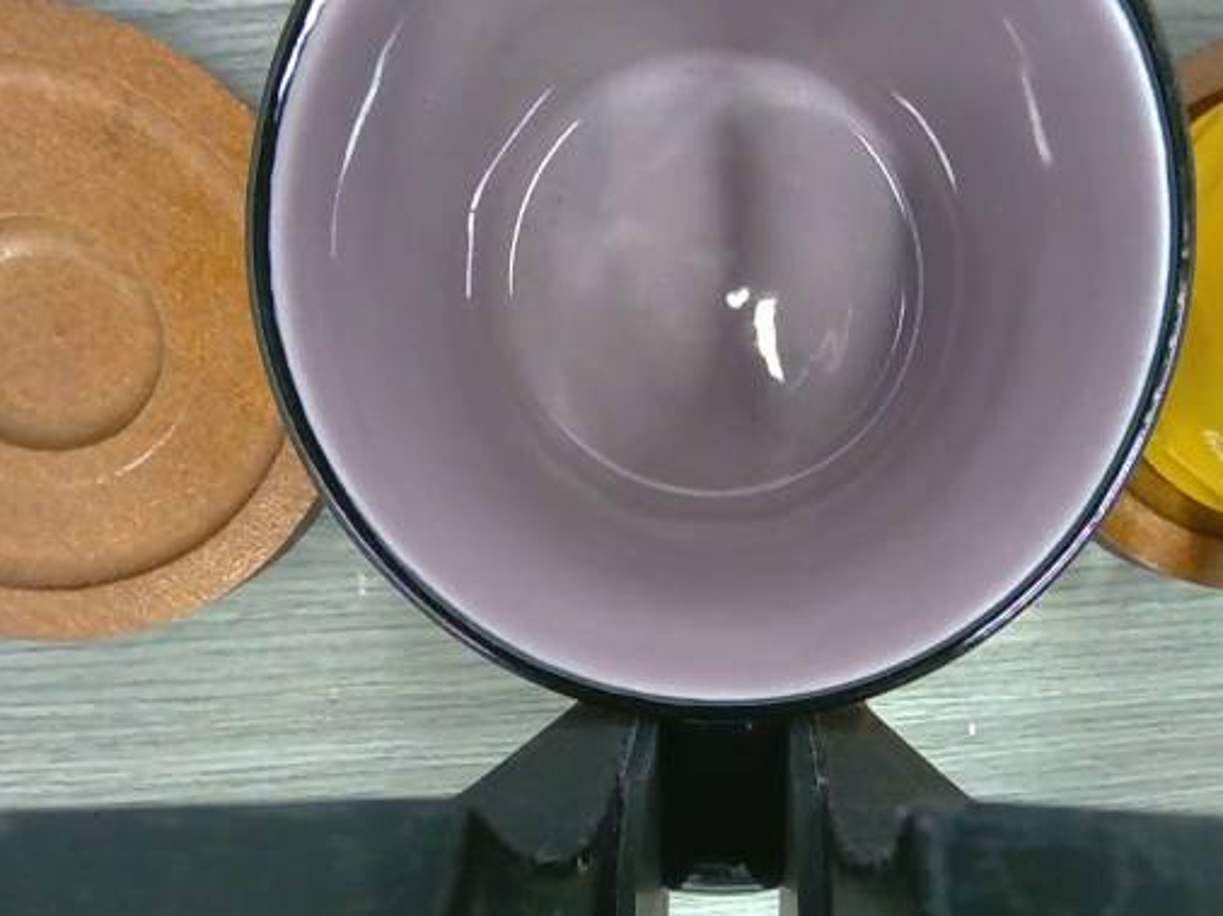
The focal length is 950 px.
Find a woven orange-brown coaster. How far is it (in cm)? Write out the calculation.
Location: (134, 482)
Edge pixels: (137, 35), (137, 627)
Apparent span = 627 − 35 = 592 px
Actual span ≈ 10.2 cm
Depth = focal length × actual span / apparent span = 950 × 10.2 / 592 = 16.4 cm
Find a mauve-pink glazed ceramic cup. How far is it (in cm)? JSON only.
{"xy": [723, 310], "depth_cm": 12.5}
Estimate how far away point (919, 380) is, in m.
0.121
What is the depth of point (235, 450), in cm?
17.0
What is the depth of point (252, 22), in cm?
16.8
